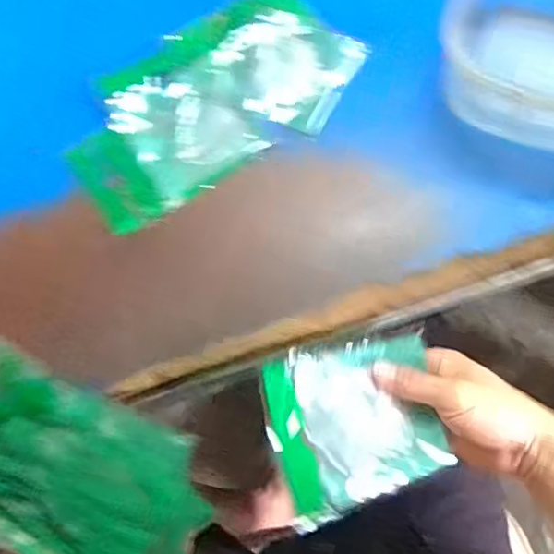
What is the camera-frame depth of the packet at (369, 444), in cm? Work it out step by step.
Edge pixels: (295, 350), (342, 517)
Actual size across the line of sight ≈ 12.4 cm
Size in the image = √((342 − 295)² + (517 − 350)²) = 173 px
Focal length ≈ 560 px
Distance = focal length × actual size ÷ size in the image = 560 × 12.4 ÷ 173 = 40.1 cm
